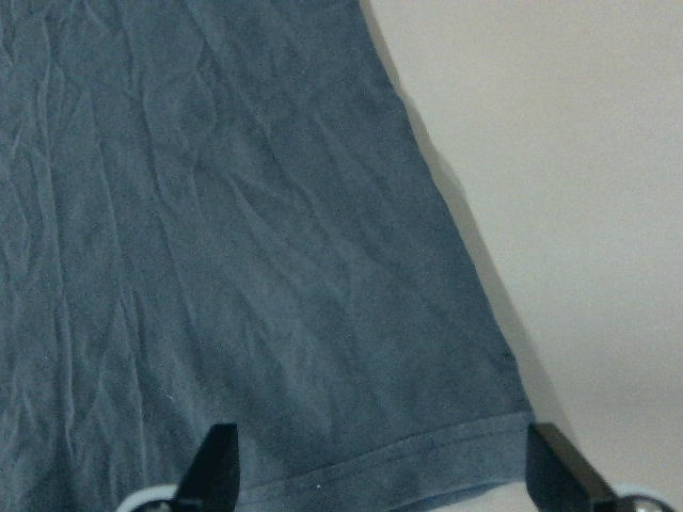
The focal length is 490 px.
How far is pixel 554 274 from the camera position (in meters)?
0.19

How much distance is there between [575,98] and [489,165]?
0.136ft

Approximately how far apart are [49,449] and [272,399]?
0.404 feet

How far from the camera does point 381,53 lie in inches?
8.71

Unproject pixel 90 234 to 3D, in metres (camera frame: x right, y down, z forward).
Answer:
(-0.129, -0.010, 0.252)

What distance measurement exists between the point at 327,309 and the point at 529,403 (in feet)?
0.28

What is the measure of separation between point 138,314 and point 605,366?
20.1 centimetres

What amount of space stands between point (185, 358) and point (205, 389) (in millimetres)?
17

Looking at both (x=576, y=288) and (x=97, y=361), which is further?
(x=97, y=361)

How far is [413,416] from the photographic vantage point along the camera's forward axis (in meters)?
0.19

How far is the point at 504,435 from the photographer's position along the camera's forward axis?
17.9 centimetres

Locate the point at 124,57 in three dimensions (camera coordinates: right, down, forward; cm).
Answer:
(-11.5, -10.4, 26.0)

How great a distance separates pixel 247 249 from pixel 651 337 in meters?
0.16

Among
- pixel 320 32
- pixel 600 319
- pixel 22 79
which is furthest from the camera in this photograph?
pixel 22 79

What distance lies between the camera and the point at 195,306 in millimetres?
226

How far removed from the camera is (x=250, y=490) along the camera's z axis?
20.5 centimetres

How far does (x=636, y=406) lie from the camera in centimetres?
17.4

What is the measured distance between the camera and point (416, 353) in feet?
0.63

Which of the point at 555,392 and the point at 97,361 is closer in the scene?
the point at 555,392

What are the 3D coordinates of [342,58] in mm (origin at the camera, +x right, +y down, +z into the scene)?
(0, -88, 221)

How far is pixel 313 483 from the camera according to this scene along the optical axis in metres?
0.20

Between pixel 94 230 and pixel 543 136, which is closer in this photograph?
pixel 543 136

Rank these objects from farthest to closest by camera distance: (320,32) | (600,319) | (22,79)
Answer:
1. (22,79)
2. (320,32)
3. (600,319)
